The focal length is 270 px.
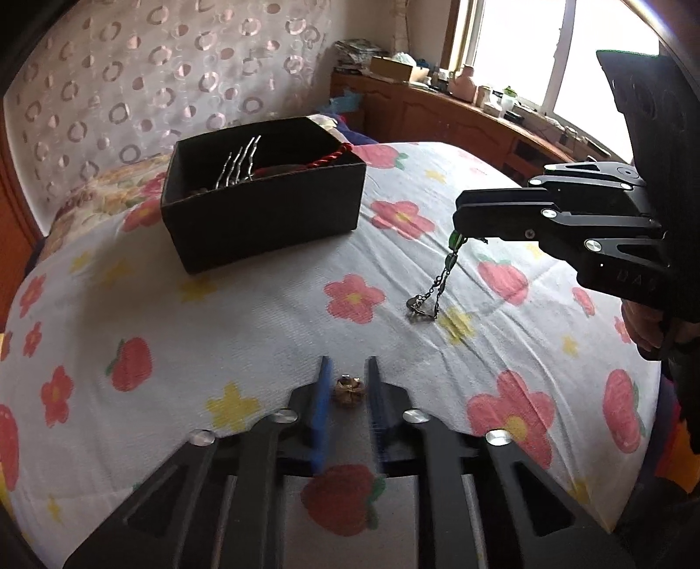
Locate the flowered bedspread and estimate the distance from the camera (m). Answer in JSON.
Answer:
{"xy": [263, 315], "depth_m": 0.145}

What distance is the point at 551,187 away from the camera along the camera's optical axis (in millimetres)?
107

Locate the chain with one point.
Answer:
(438, 285)

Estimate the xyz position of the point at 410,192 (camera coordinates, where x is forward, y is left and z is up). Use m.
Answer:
(0.246, -0.060, 0.103)

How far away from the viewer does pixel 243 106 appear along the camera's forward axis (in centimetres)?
143.0

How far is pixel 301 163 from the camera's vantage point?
0.748 feet

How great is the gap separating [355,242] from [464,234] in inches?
3.34

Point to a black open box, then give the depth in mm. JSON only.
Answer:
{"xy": [263, 206], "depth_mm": 144}

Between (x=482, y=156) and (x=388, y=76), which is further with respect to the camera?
(x=388, y=76)

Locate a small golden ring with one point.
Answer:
[349,391]

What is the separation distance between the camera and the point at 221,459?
0.061m

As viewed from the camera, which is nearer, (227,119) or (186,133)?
(186,133)

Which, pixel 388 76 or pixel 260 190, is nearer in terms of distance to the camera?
pixel 260 190

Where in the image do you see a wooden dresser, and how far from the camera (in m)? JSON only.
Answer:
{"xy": [460, 114], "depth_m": 1.058}

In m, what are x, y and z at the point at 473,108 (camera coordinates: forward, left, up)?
(1.021, -0.636, 0.969)

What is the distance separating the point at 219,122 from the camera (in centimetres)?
142.0

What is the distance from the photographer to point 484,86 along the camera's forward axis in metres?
1.045

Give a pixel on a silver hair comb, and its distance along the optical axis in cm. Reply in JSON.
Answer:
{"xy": [239, 164], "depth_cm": 17.4}

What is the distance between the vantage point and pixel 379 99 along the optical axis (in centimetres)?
140.0

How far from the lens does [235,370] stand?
123mm

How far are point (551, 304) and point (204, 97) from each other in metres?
2.024

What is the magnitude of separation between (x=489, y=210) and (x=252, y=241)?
13.7 centimetres

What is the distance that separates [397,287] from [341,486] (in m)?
0.118
